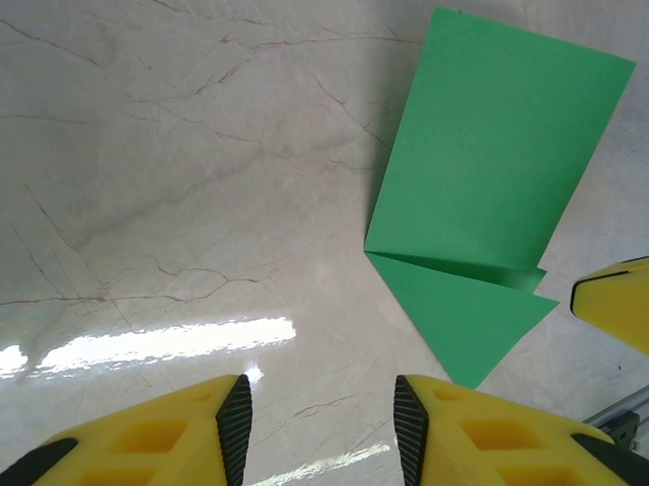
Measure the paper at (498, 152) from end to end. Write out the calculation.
Real span: about 15.7 cm
Opposite edges: (436, 356), (535, 34)
Span in pixels = sqrt((535 - 436)^2 + (356 - 34)^2) = 337 px
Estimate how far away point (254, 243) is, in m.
0.14
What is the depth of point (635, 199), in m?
0.34
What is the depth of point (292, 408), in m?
0.17
